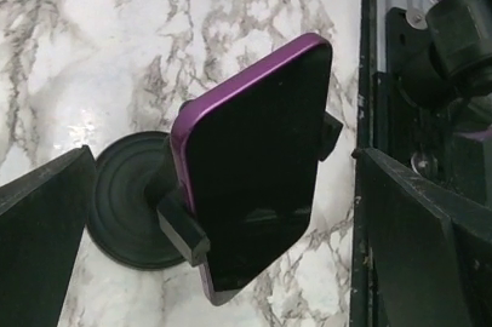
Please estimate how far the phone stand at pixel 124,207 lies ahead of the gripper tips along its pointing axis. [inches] approximately 4 in
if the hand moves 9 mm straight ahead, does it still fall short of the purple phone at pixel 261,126 yes
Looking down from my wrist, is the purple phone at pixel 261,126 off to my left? no
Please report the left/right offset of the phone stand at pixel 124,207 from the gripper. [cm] left by 9 cm
